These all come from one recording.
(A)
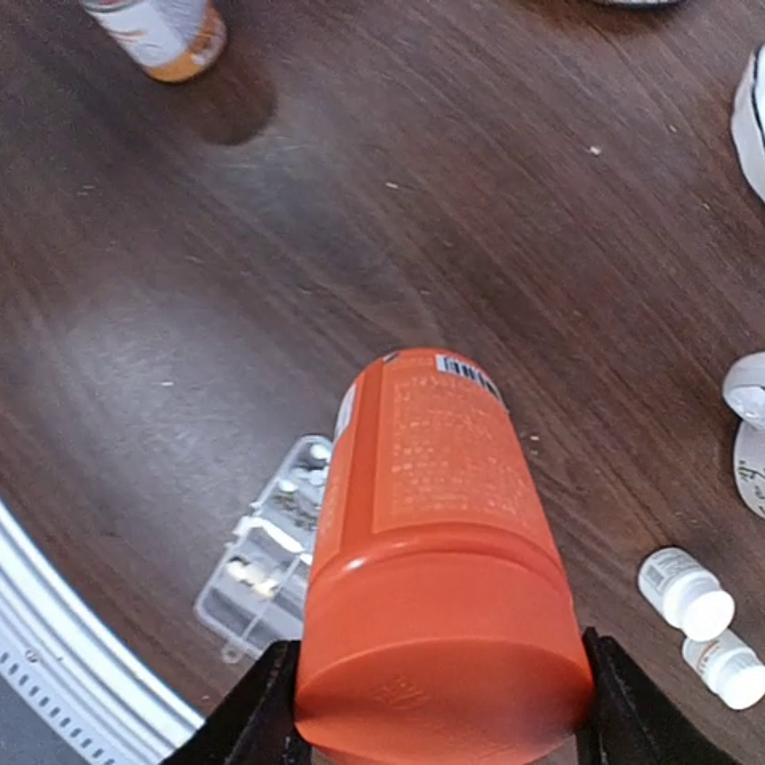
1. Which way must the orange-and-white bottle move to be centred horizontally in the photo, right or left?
Right.
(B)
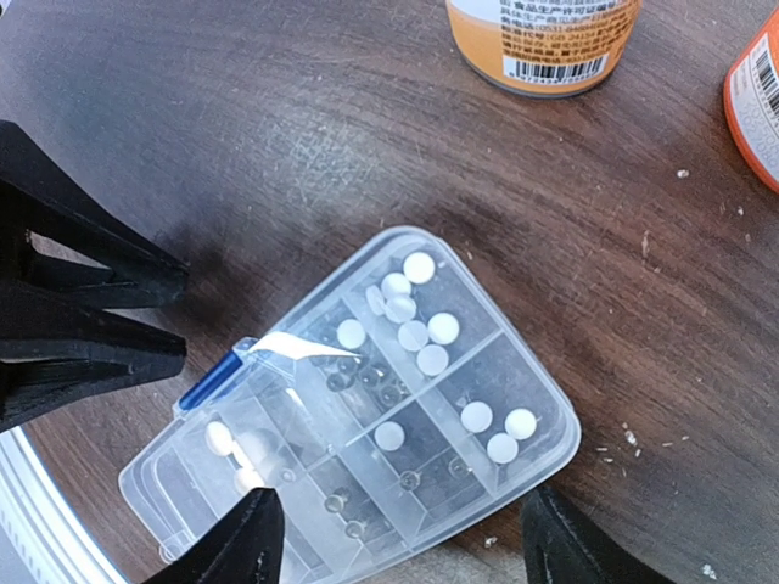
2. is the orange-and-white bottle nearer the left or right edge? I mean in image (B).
Right.
